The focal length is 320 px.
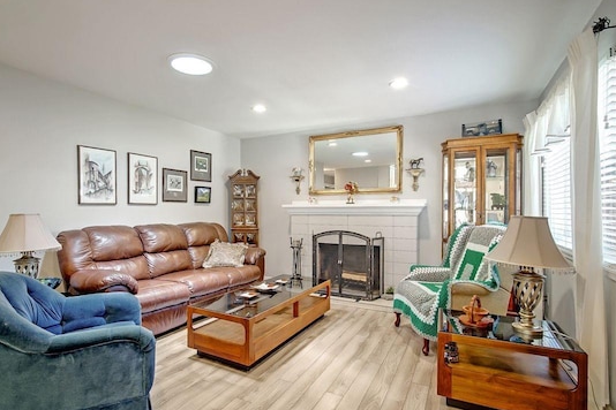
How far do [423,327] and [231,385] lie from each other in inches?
60.7

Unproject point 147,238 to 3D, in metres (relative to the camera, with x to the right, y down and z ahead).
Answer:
(-1.90, 0.40, 3.68)

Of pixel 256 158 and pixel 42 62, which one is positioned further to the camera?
pixel 256 158

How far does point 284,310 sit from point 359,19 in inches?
104

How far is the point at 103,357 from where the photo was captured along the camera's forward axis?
4.73 ft

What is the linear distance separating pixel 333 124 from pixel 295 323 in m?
2.95

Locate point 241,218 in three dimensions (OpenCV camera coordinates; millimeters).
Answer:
(-1114, 223, 5281)

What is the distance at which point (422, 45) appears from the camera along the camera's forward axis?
2541mm

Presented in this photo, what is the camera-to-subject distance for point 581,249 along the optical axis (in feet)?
6.61

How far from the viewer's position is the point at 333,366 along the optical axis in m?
2.44

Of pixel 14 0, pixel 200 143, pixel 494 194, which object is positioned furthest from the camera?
pixel 200 143

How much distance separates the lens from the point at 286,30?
7.45 feet

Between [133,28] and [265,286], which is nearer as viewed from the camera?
[133,28]

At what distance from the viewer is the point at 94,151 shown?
339cm

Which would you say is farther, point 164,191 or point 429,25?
point 164,191

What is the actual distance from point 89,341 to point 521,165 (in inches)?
167

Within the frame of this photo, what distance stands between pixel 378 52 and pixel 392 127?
200 centimetres

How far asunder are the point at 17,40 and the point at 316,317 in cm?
343

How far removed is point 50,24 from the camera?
210 cm

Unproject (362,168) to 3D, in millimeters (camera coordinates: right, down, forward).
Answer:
(772, -520, 4771)

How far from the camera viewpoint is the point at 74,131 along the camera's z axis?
3.23 m

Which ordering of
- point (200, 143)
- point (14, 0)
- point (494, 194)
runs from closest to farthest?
point (14, 0) < point (494, 194) < point (200, 143)

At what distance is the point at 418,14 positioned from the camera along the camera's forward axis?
2.14 metres
